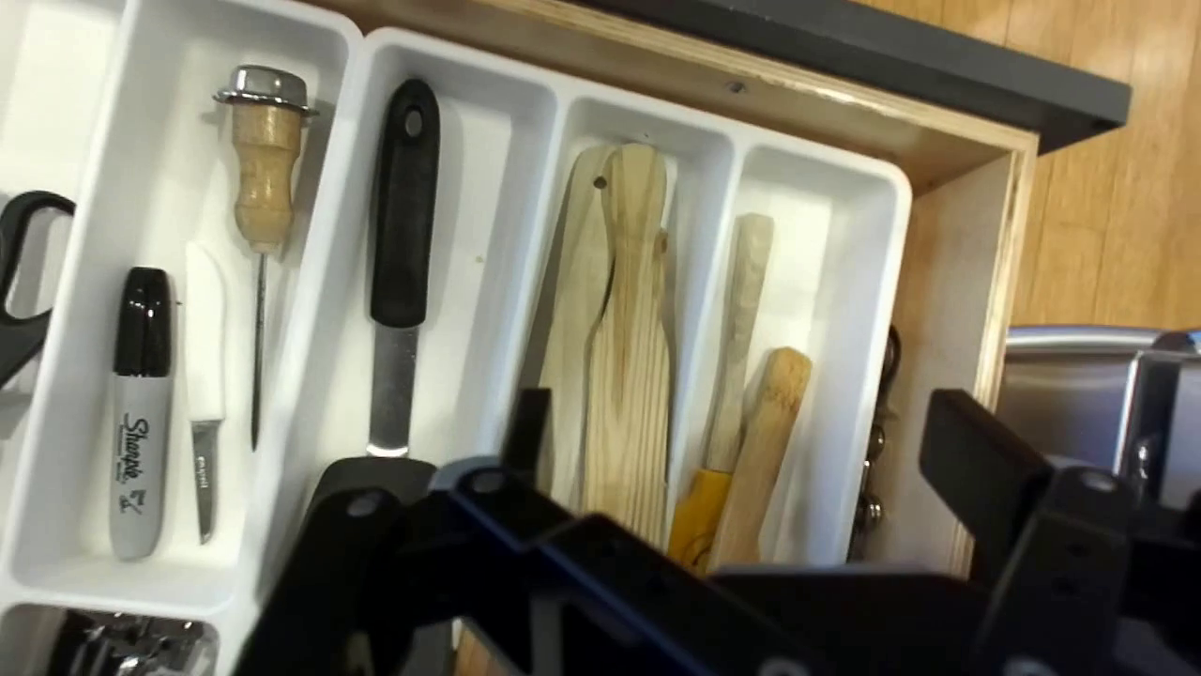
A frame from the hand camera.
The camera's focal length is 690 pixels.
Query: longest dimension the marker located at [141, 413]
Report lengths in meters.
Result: 0.140 m
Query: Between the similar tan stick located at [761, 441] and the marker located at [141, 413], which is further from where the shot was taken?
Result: The similar tan stick
